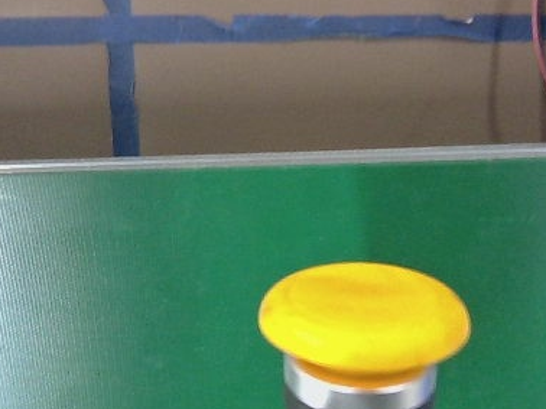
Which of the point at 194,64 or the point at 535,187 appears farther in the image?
the point at 194,64

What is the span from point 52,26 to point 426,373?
19.0cm

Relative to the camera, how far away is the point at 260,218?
0.651 feet

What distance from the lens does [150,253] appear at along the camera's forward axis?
0.655 feet

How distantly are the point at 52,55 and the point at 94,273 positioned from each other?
0.316ft

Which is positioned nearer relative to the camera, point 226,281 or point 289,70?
point 226,281

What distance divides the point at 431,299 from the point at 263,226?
0.230 ft

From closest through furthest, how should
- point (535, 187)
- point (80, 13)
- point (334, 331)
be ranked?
1. point (334, 331)
2. point (535, 187)
3. point (80, 13)

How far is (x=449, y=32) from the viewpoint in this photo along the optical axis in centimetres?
25.4

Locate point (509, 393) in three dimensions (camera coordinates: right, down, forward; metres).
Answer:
(0.077, 0.062, 0.212)

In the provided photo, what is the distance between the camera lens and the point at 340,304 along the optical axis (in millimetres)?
139

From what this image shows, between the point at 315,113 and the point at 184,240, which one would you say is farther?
the point at 315,113

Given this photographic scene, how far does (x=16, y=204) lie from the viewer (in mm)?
196

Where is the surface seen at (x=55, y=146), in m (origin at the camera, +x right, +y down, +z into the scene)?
(-0.082, -0.022, 0.260)

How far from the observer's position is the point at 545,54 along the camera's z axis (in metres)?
0.26

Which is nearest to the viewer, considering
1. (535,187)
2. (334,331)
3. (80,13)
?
(334,331)

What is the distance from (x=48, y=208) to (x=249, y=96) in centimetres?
9.3

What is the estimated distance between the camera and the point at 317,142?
261 millimetres

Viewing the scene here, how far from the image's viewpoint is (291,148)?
261mm

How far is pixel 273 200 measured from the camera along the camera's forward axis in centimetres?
19.7

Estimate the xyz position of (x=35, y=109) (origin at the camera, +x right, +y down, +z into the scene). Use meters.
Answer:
(-0.089, -0.036, 0.257)

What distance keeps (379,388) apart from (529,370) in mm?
105
